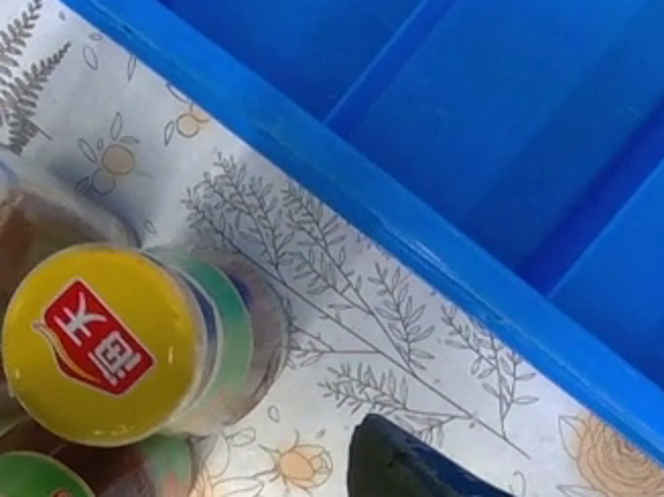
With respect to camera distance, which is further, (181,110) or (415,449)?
(181,110)

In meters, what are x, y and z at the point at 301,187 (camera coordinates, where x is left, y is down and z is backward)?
(0.013, -0.022, -0.330)

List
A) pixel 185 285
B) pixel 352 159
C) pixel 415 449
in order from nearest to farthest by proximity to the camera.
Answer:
1. pixel 415 449
2. pixel 185 285
3. pixel 352 159

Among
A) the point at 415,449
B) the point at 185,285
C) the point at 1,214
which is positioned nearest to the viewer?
the point at 415,449

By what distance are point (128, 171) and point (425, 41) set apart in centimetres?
11.7

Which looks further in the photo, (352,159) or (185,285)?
(352,159)

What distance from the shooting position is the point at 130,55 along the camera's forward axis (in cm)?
33.3

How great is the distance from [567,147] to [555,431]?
3.92 inches

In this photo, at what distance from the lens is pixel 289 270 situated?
32.7 cm

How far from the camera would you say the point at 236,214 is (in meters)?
0.33

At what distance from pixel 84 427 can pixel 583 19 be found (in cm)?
25.7

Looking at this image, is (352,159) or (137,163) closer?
(352,159)

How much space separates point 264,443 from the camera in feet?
1.05

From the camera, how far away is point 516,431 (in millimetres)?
325

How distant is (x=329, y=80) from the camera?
1.079 feet

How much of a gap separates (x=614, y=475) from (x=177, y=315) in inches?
9.21

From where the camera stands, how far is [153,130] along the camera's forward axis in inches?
13.02

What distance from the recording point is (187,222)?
0.33 meters

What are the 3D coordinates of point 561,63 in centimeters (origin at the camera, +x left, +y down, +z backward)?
(-7.7, -6.3, -33.2)

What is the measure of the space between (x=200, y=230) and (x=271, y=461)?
0.09 meters

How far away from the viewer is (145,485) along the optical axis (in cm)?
22.9

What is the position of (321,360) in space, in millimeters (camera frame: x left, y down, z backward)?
(5, 41, -325)

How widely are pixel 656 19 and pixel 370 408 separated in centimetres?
16.6
